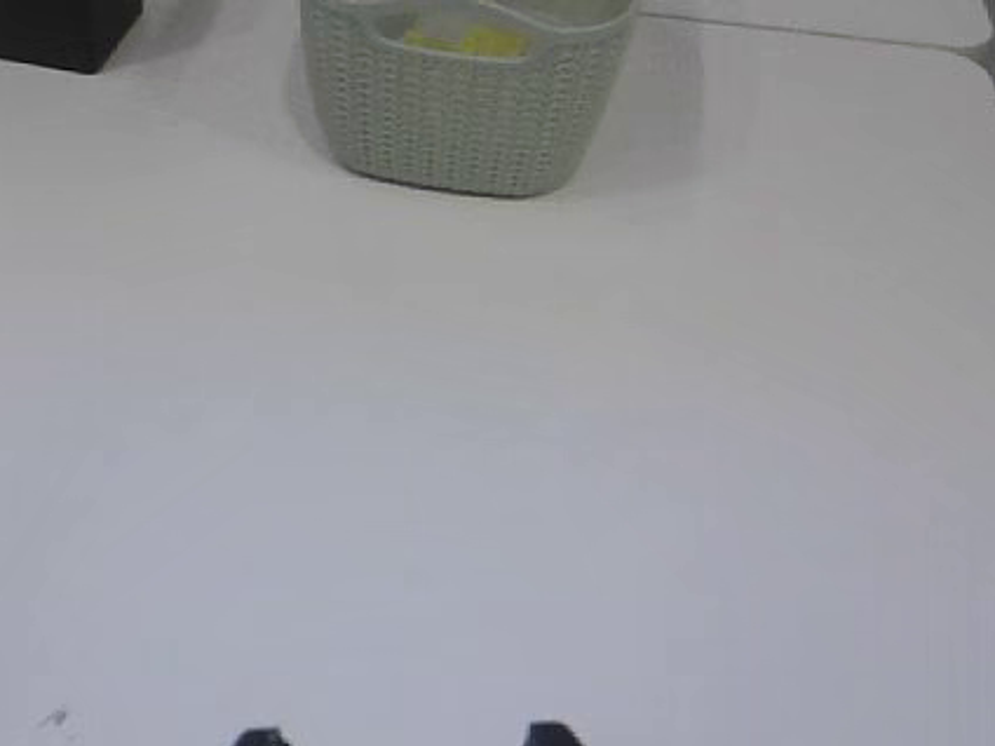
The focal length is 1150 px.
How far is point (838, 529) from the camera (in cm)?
43.0
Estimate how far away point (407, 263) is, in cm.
51.5
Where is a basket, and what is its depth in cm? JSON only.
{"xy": [463, 97], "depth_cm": 50.5}
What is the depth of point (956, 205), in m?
0.566
